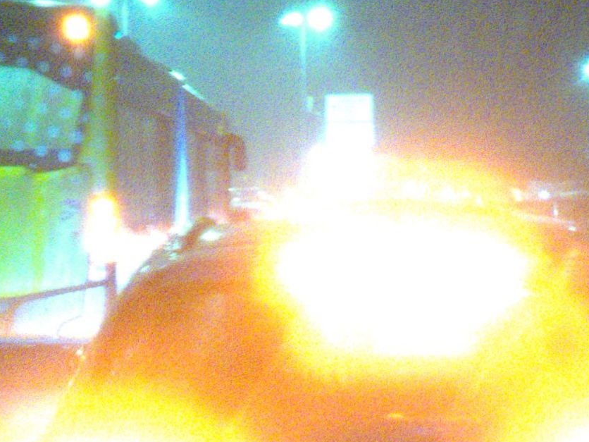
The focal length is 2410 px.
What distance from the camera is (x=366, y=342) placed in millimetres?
4770

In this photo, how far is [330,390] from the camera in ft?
15.7

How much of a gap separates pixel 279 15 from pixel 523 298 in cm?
79

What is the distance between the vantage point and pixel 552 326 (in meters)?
4.92

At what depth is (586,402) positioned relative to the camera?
215 inches

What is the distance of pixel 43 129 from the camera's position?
61.7ft

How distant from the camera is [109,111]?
18.8 m

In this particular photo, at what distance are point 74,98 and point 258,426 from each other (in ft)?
46.6

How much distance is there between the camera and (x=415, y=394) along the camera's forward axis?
15.5 ft

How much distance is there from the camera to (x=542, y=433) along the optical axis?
4.69m

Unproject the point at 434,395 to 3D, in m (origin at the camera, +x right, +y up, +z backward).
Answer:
(0.27, -0.34, -4.74)

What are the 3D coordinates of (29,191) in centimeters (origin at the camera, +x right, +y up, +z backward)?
(-205, 23, -1880)

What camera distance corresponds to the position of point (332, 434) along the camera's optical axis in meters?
4.72

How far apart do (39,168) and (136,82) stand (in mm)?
993

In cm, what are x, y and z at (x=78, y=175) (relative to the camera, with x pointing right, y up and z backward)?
(-167, 35, -1875)
